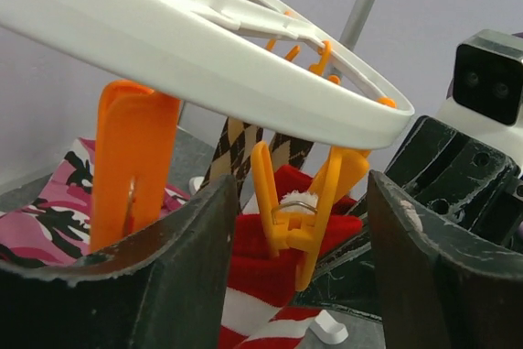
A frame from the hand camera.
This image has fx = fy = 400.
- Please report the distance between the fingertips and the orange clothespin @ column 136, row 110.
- 6.9 centimeters
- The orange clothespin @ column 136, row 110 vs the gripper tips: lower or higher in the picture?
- higher
